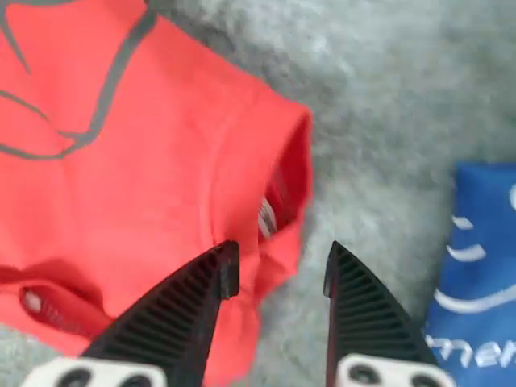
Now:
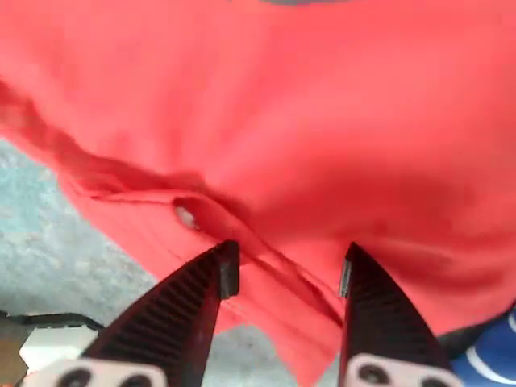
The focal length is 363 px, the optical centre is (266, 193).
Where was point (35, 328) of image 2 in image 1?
out of view
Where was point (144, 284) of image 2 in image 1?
hidden
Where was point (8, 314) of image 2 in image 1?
out of view
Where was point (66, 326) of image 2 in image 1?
out of view
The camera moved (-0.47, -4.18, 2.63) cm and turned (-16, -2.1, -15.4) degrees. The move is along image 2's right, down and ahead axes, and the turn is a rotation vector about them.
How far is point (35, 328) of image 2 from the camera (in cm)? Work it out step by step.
Match in image 1: out of view, so can't triangulate
Depth by eye ≈ 23.7 cm
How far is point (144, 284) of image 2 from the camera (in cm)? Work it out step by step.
Match in image 1: hidden, so can't triangulate
Depth by eye ≈ 18.2 cm
